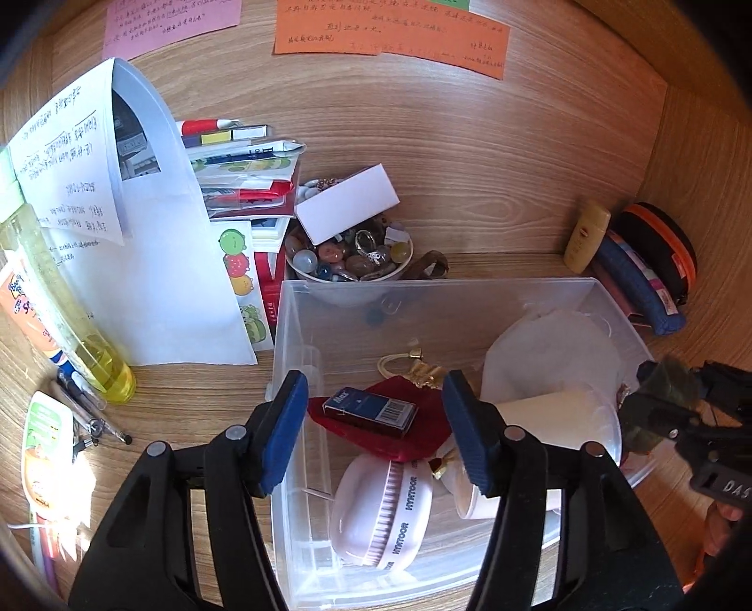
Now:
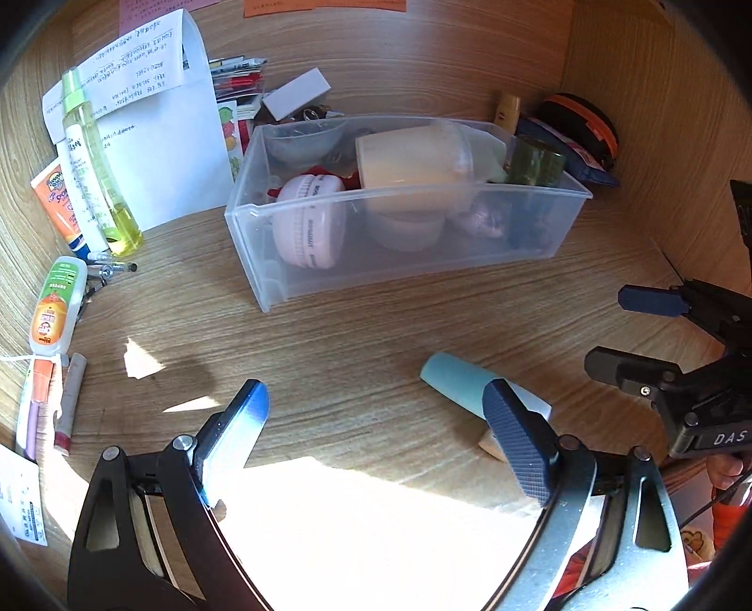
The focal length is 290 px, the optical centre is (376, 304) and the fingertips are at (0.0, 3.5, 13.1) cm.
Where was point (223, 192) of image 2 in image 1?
[236, 350]
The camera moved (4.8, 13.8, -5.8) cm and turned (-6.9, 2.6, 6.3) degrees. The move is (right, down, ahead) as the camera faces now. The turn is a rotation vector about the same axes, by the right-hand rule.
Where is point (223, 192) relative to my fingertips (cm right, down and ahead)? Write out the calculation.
Match in image 1: (236, 350)
Lens distortion: too large to triangulate
Depth by eye ≈ 25.4 cm
Right of the camera ≈ -16.0 cm
Down from the camera ≈ -11.6 cm
Offset = (right, down, depth) - fingertips = (-16.0, -11.6, 25.4) - (0.0, 3.5, 13.1) = (-16.0, -15.1, 12.3) cm
If I closed now, would that point be between the fingertips? no
